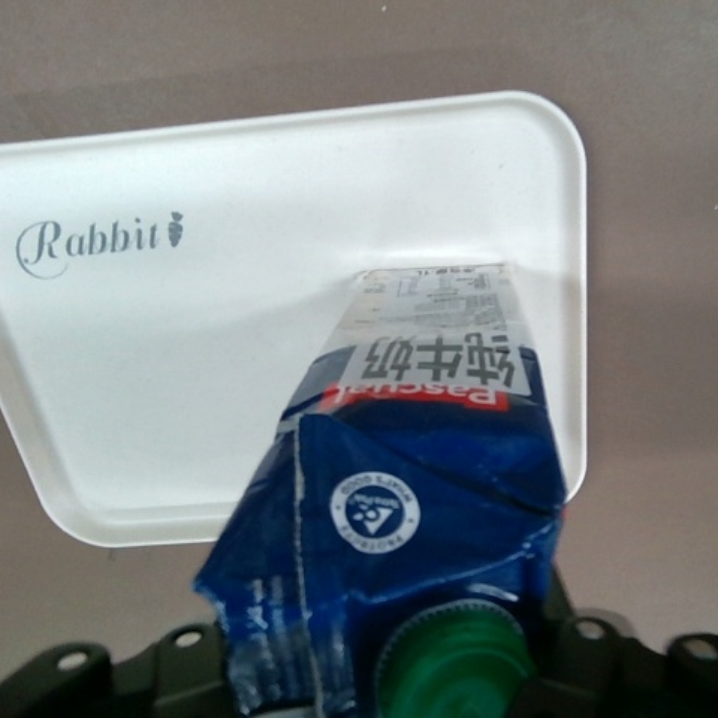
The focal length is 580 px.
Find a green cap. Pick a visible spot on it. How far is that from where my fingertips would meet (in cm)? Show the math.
Where the fingertips would meet: pixel (406, 572), depth ≈ 16.4 cm
Green cap: pixel (456, 661), depth ≈ 10.4 cm
Ahead = object depth - fingertip depth = 10.4 - 16.4 = -6.0 cm
Right of the fingertips ≈ 1.3 cm
Down from the fingertips ≈ -0.5 cm
Distance = √(ahead² + right² + down²) = √((-6.0)² + 1.3² + (-0.5)²) = 6.2 cm
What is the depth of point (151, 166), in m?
0.263
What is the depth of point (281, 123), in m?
0.255
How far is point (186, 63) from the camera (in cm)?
24.9
